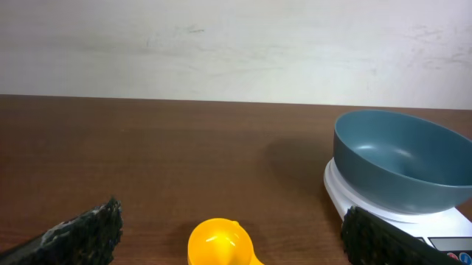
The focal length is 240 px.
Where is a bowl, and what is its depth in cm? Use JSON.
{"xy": [403, 157], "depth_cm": 35.9}
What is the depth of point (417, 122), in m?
0.35
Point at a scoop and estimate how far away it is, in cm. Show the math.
Pixel: (220, 243)
Endpoints: (189, 241), (251, 241)
Span in pixels = 251 − 189 = 62 px
Physical span ≈ 6.3 cm
Depth = focal length × physical span / span in pixels = 240 × 6.3 / 62 = 24.4 cm
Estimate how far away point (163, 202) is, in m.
0.32
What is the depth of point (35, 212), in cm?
29.5
